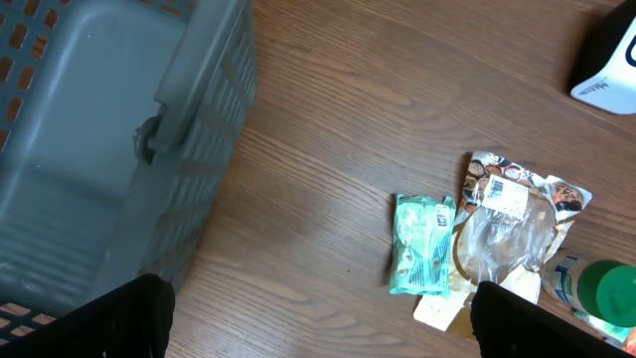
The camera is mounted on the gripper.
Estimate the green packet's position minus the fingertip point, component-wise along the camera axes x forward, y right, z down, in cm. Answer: (29.4, 12.8, 1.1)
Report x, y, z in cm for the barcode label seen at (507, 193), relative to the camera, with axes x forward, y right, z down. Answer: (38.3, 22.5, 1.6)
